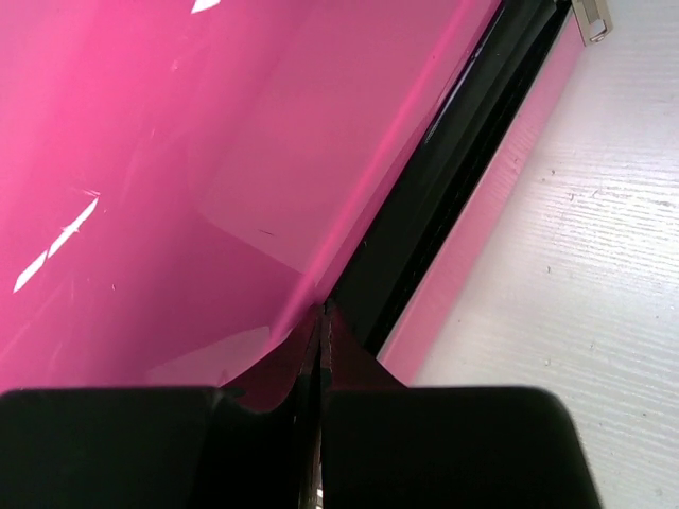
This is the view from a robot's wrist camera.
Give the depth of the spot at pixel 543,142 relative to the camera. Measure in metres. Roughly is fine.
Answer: Approximately 0.26m
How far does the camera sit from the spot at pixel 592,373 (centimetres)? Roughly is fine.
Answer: Approximately 23cm
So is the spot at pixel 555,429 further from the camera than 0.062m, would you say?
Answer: No
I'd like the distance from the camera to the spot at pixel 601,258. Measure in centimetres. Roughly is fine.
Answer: Approximately 23cm
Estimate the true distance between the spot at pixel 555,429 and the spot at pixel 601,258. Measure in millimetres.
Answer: Approximately 240mm
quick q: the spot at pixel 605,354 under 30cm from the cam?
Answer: Yes
